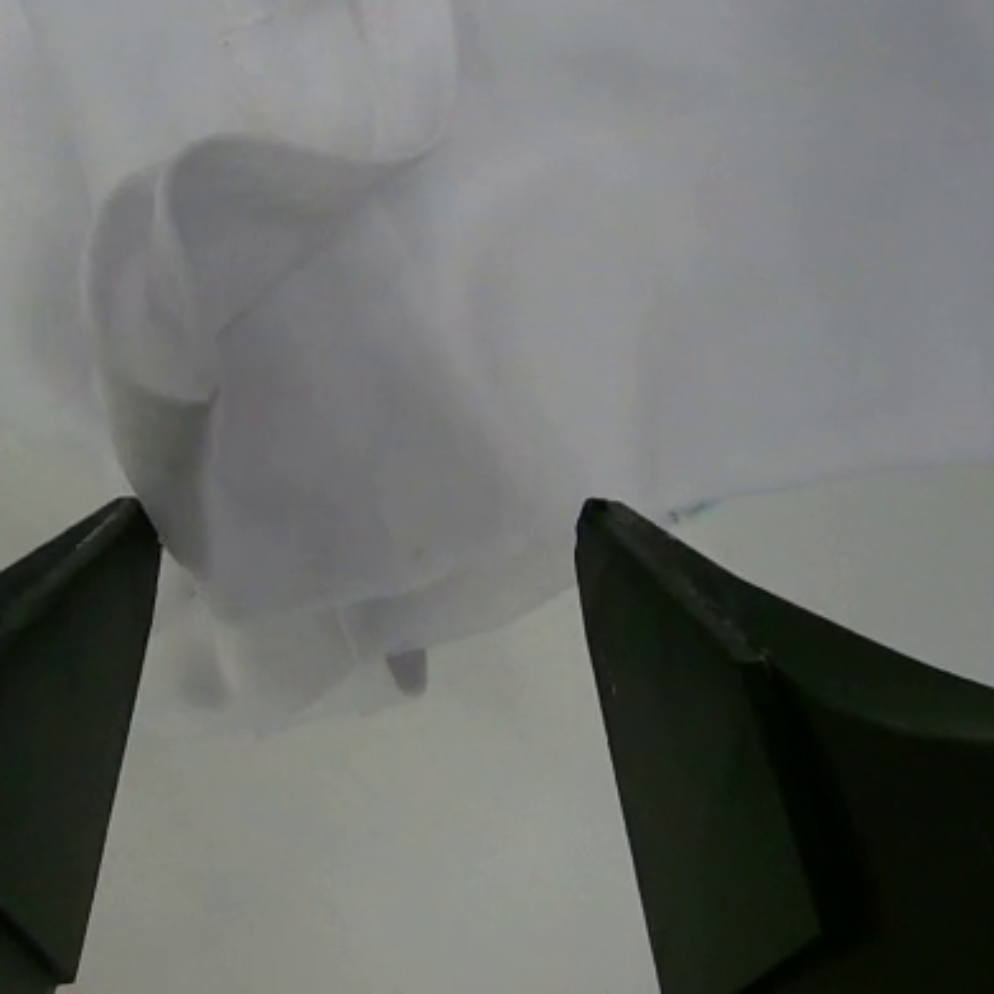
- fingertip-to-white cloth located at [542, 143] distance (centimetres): 8
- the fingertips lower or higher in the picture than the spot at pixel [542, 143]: lower
